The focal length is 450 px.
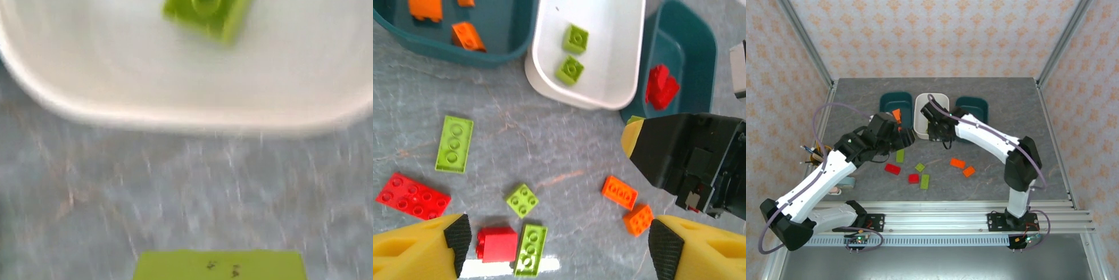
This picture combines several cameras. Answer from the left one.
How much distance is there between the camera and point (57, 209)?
245 mm

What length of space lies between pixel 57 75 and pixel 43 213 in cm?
9.5

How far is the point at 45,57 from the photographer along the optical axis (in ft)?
0.606

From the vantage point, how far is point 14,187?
0.251 m

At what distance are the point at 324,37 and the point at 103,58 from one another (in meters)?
0.107

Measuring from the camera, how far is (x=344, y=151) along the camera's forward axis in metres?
0.206

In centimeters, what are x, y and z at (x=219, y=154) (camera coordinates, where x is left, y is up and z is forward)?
(-1.7, -0.7, 22.1)

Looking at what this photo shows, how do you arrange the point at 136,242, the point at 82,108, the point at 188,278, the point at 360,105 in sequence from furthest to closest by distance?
the point at 136,242 → the point at 82,108 → the point at 360,105 → the point at 188,278

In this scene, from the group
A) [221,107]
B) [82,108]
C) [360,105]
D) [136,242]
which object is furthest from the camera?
[136,242]

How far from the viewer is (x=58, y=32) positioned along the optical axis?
0.203 meters

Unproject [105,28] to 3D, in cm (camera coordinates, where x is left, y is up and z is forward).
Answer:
(4.0, 5.5, 22.9)

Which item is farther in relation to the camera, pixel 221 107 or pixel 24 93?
pixel 24 93

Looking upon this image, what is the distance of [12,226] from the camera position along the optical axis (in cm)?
25.2

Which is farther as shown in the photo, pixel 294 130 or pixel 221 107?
pixel 221 107

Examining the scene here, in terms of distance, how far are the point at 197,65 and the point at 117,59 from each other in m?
0.040

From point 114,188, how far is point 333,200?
11.2cm

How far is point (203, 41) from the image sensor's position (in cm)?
21.9

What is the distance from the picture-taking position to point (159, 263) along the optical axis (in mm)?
85

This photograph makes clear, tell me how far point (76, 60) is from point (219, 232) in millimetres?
106

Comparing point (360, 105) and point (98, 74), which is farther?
point (98, 74)

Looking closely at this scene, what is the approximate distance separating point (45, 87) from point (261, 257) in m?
0.117

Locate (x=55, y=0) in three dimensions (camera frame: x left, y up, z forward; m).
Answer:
(0.057, 0.061, 0.204)

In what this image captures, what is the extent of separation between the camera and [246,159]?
0.218 metres
